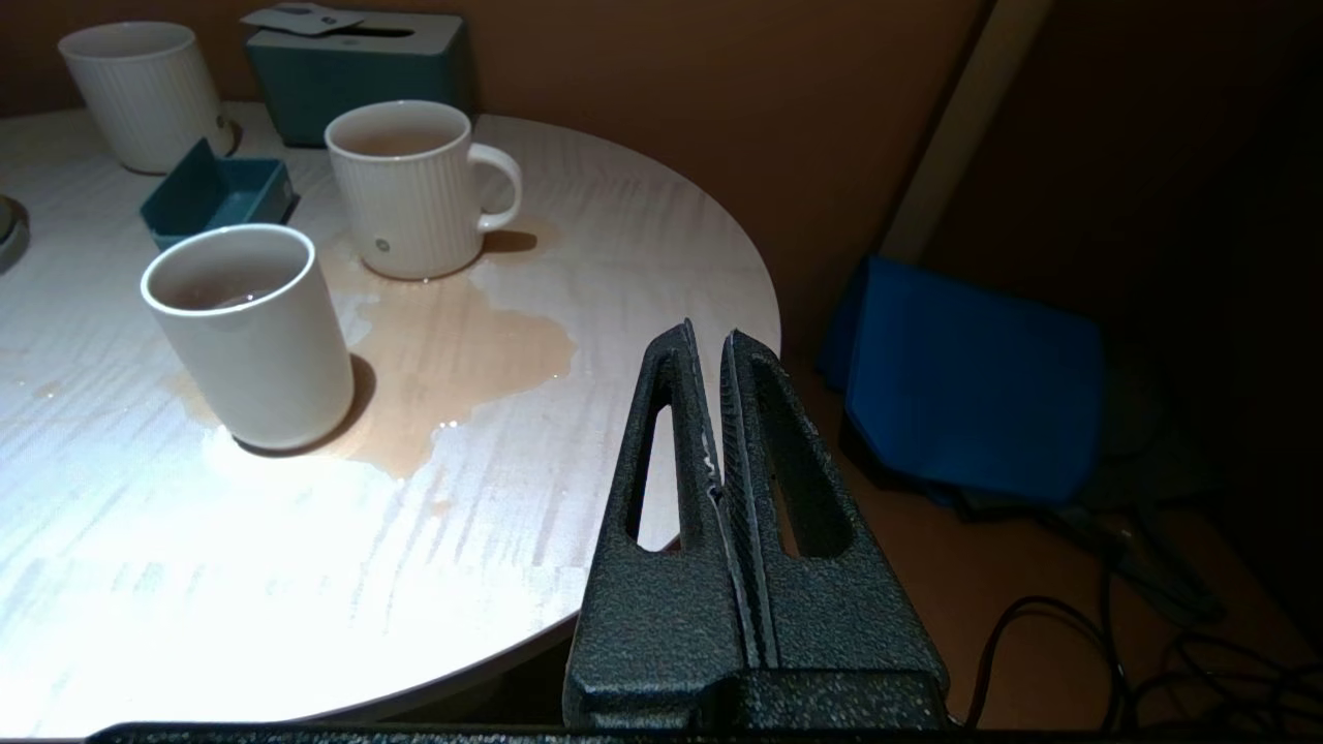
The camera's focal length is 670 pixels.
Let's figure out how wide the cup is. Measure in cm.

11 centimetres

